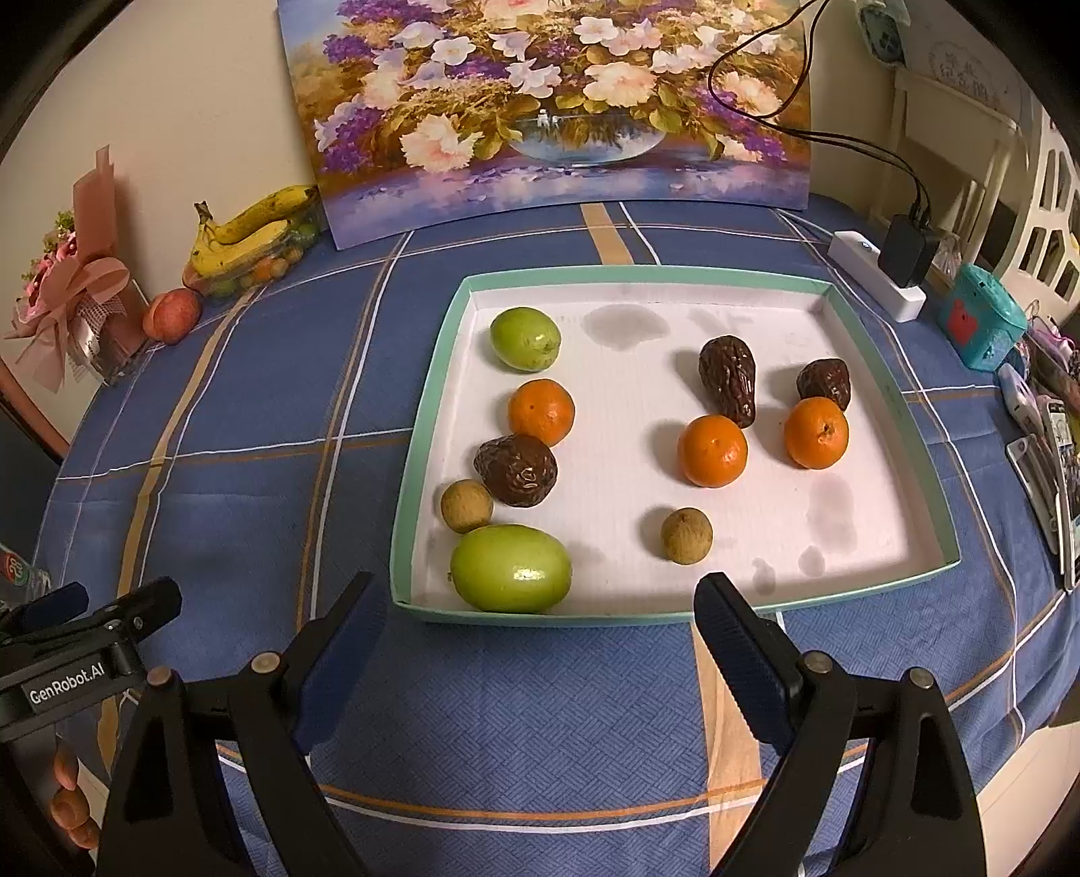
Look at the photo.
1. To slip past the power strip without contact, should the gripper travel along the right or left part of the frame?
left
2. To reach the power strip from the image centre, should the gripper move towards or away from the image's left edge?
away from
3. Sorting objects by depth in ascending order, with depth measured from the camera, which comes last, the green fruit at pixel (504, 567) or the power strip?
the power strip
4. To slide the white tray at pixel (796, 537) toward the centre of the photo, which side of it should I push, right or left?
right
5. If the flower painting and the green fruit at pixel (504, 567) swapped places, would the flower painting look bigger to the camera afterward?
yes
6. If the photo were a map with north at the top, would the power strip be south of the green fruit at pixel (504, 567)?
no
